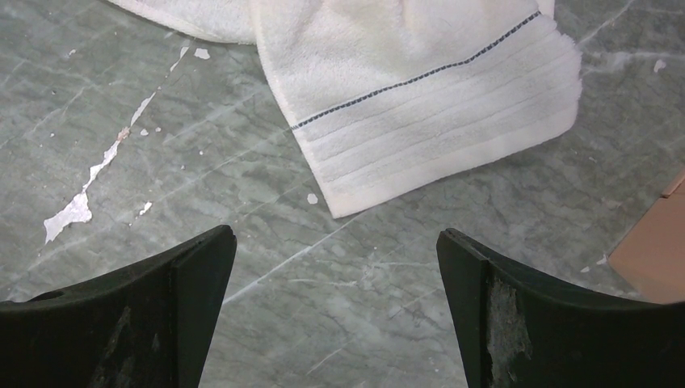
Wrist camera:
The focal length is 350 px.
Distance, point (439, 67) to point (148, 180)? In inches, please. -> 7.7 in
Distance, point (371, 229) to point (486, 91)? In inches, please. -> 4.5 in
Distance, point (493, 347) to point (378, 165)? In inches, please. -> 6.1 in
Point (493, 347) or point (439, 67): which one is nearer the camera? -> Point (493, 347)
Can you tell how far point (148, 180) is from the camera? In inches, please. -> 8.6 in
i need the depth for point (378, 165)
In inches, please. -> 9.2 in
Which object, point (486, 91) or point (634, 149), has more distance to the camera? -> Point (634, 149)
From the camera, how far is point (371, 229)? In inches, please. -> 9.5 in
